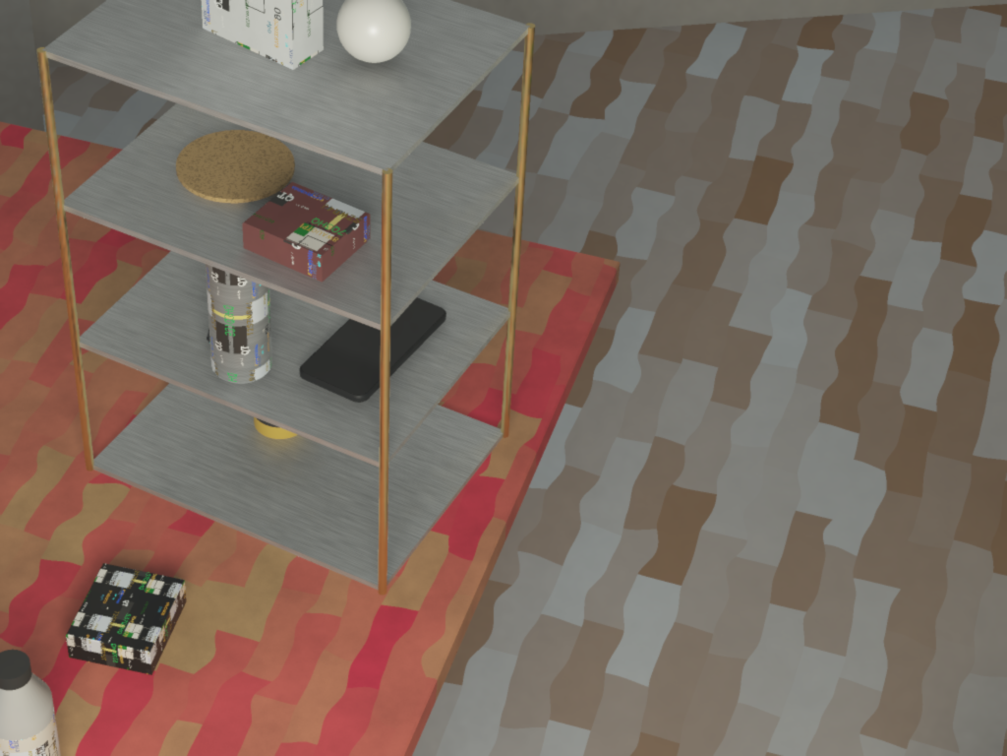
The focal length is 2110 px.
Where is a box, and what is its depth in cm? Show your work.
Pixel: (307, 231)
Edges: (258, 210), (354, 251)
Apparent size = sqrt((354 - 258)**2 + (251 - 210)**2) = 104 px
Actual size ~ 8.6 cm
Depth = focal length * actual size / apparent size = 2110 * 8.6 / 104 = 174.5 cm
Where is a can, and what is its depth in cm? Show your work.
Pixel: (238, 327)
Edges: (209, 324), (269, 321)
Apparent size = sqrt((269 - 209)**2 + (324 - 321)**2) = 60 px
Actual size ~ 5.1 cm
Depth = focal length * actual size / apparent size = 2110 * 5.1 / 60 = 179.3 cm
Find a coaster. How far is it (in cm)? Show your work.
Pixel: (235, 166)
Edges: (176, 166), (294, 166)
Apparent size = 294 - 176 = 118 px
Actual size ~ 10.1 cm
Depth = focal length * actual size / apparent size = 2110 * 10.1 / 118 = 180.6 cm
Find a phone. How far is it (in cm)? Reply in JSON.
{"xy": [360, 351], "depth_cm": 186.9}
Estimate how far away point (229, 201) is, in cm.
178.6
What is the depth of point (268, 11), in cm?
164.9
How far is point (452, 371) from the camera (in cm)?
186.8
